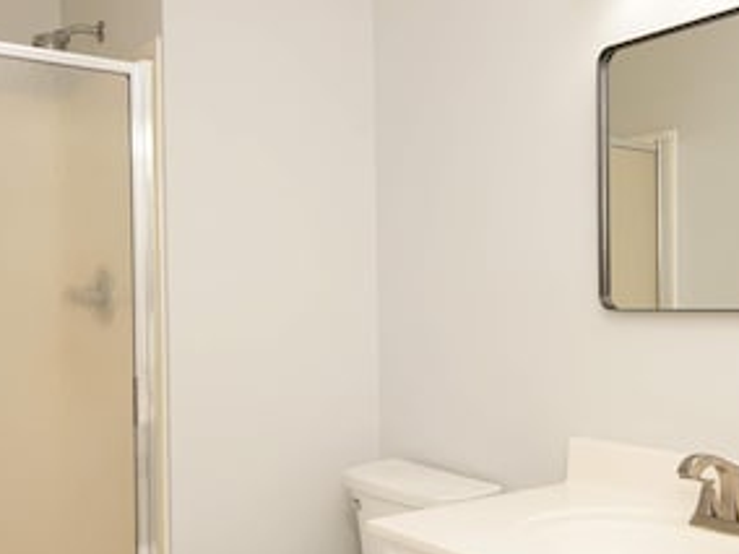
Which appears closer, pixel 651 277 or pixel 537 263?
pixel 651 277

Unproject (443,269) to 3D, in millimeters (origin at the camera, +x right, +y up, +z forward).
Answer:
(206, 18, 2341)

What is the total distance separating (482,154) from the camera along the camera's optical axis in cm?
220

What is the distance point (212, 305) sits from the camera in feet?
7.80

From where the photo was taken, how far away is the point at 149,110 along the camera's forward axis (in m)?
2.36

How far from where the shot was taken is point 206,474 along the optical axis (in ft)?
7.66

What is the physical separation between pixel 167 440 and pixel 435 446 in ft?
2.28

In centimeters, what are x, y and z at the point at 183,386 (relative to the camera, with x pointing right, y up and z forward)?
(-47, -29, 232)

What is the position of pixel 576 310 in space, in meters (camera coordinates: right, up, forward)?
(0.47, -0.08, 1.92)

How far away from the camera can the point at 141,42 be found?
8.18ft

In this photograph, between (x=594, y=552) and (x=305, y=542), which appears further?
(x=305, y=542)

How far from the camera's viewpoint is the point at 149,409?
2334 mm

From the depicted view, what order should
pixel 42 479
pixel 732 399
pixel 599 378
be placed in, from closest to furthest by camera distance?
pixel 732 399
pixel 599 378
pixel 42 479

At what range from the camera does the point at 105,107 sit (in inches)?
92.5

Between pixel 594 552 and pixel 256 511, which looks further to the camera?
pixel 256 511

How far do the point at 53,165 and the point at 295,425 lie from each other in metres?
0.91

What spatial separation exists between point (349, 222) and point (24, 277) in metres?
0.86

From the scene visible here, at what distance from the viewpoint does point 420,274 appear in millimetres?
2437

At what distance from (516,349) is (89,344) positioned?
1073 mm

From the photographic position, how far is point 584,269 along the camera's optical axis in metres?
1.90

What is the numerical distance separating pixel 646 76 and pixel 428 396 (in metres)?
1.07

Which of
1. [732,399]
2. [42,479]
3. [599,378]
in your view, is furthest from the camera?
[42,479]

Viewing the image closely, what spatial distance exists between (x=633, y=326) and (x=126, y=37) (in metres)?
1.69
